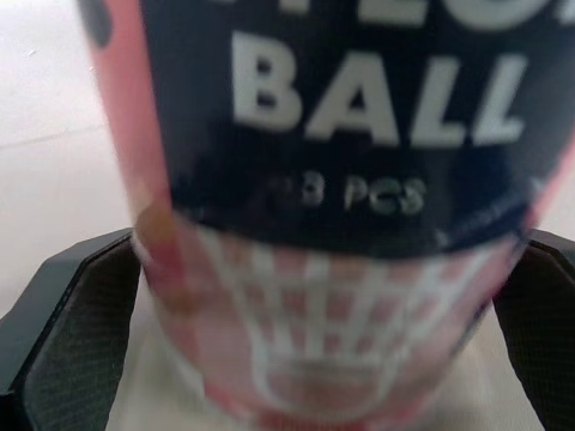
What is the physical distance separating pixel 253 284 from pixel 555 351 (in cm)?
4.8

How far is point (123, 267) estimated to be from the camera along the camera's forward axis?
82 millimetres

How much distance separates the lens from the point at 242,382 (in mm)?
76

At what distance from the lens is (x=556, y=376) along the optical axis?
0.07 meters

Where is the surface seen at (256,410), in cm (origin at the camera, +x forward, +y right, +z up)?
(8.0, -0.5, -3.3)

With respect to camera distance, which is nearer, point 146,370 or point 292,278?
point 292,278

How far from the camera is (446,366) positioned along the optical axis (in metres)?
0.08

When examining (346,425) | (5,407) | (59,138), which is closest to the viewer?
(5,407)

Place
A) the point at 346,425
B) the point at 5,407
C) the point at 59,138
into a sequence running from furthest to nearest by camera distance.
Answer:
the point at 59,138 → the point at 346,425 → the point at 5,407

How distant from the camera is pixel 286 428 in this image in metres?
0.08

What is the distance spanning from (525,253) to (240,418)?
0.184ft

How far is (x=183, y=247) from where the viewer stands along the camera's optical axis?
0.06 metres

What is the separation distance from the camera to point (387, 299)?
57 mm

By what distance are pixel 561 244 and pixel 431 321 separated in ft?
0.10

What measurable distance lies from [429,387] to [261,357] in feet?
0.10

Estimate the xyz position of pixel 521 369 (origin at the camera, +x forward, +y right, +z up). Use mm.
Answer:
(80, 40, -26)

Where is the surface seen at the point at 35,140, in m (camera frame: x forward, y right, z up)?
(0.134, -0.073, 0.022)

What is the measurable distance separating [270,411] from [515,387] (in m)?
0.04

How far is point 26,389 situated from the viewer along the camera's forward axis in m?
0.06

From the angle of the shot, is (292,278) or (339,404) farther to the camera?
(339,404)

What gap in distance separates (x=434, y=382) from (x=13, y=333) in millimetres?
63

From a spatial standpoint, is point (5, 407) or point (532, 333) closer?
point (5, 407)

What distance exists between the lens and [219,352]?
7.0cm
